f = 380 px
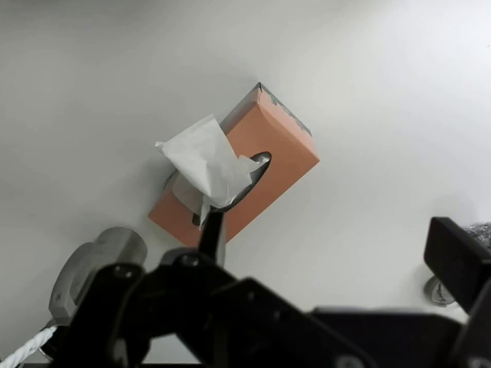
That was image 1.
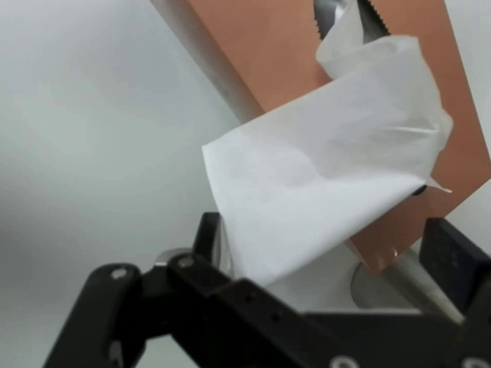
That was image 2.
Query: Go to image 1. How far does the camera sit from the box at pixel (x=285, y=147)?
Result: About 49.2 cm.
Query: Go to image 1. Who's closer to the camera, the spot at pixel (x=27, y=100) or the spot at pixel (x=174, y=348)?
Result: The nearer one is the spot at pixel (x=27, y=100).
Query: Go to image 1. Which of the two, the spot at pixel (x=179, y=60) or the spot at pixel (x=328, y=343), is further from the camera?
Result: The spot at pixel (x=179, y=60) is further.
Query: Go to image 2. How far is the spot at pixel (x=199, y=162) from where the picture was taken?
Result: Estimated at 32.4 cm.
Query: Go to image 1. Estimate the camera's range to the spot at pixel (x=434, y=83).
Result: The depth is 57.0 cm.
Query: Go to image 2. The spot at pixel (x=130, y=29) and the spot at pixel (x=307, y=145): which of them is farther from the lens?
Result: The spot at pixel (x=130, y=29), it's more distant.
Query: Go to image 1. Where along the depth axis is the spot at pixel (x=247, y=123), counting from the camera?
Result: 48.0 cm.
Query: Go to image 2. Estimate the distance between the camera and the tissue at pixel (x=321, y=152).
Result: 14.2 cm, roughly.
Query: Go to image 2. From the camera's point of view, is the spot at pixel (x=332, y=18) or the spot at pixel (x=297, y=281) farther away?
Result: The spot at pixel (x=297, y=281) lies farther out.
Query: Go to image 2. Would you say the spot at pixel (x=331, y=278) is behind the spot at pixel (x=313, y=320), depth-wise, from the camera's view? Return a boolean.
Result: True
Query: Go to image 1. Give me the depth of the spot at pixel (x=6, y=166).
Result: About 66.0 cm.
